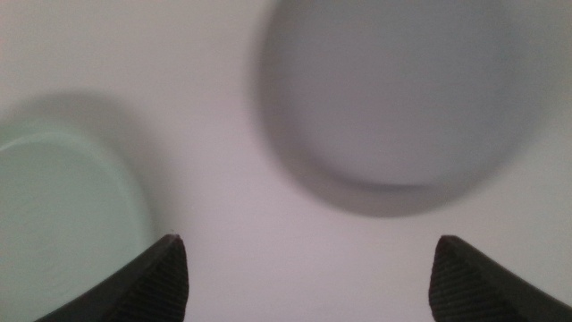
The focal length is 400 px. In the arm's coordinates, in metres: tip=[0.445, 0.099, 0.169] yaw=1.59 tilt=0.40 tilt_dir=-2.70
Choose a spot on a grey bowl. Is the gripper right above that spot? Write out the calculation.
Grey bowl: pixel (403, 98)
Where the gripper would land: (336, 207)
Gap right in the image ≈ 0.044 m
Gap up in the image ≈ 0.074 m
Image right, in the arm's axes = (cos(yaw), sin(yaw)) = (cos(1.59), sin(1.59)) = (-0.019, 1.000)
Image up, in the arm's axes = (-sin(yaw), cos(yaw)) = (-1.000, -0.019)
Move = gap right * image right + gap up * image up = 0.044 * (-0.019, 1.000) + 0.074 * (-1.000, -0.019) = (-0.075, 0.043) m
Goal = tip + move = (0.445, 0.099) + (-0.075, 0.043) = (0.370, 0.142) m
Distance to move = sqrt((-0.075)^2 + 0.043^2) = 0.086 m
Lined up (within 0.02 m)? 0.086 >= 0.02, so no
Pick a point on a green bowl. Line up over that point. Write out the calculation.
Green bowl: pixel (62, 215)
Where the gripper would land: (336, 207)
Gap right in the image ≈ -0.198 m
Gap up in the image ≈ -0.009 m
Image right, in the arm's axes = (cos(yaw), sin(yaw)) = (cos(1.59), sin(1.59)) = (-0.019, 1.000)
Image up, in the arm's axes = (-sin(yaw), cos(yaw)) = (-1.000, -0.019)
Move = gap right * image right + gap up * image up = -0.198 * (-0.019, 1.000) + (-0.009) * (-1.000, -0.019) = (0.013, -0.198) m
Goal = tip + move = (0.445, 0.099) + (0.013, -0.198) = (0.458, -0.099) m
Distance to move = sqrt(0.013^2 + (-0.198)^2) = 0.198 m
Already lined up (within 0.02 m)? 0.198 >= 0.02, so no
